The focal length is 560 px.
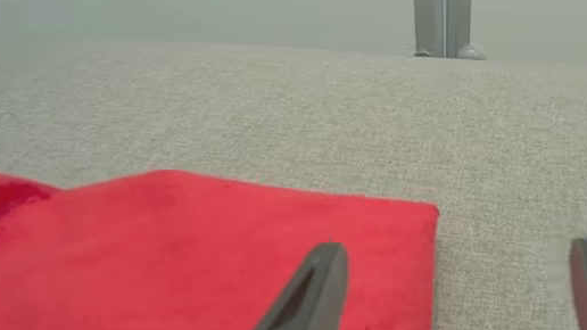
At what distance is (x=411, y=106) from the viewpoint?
1.119ft

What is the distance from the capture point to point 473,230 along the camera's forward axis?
237mm

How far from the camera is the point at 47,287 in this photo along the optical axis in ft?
0.67

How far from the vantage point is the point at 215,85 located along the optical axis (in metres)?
0.40

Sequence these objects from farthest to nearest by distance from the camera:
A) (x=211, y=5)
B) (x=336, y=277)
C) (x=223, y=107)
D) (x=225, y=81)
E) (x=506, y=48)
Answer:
1. (x=211, y=5)
2. (x=506, y=48)
3. (x=225, y=81)
4. (x=223, y=107)
5. (x=336, y=277)

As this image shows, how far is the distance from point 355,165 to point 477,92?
0.12 m

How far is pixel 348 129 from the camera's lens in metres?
0.33

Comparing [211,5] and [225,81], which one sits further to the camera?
[211,5]

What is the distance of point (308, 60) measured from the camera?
1.425 feet

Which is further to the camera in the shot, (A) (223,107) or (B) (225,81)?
(B) (225,81)

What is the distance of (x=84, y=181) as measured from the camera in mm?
315

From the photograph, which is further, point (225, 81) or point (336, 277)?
point (225, 81)

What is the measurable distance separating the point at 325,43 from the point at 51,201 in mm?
599

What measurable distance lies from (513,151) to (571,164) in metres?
0.03

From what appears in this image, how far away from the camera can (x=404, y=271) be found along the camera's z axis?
210mm

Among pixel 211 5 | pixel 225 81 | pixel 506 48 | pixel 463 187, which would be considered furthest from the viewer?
pixel 211 5

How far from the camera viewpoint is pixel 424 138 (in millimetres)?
306

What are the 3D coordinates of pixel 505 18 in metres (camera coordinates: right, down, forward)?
(0.268, -0.189, 0.693)

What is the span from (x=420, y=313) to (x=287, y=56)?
0.953ft

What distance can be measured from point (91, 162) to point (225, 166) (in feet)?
0.24

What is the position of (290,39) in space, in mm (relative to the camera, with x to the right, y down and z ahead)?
(0, -171, 808)

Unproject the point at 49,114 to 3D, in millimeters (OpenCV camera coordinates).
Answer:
(-144, -29, 391)

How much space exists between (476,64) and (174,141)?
0.707 feet
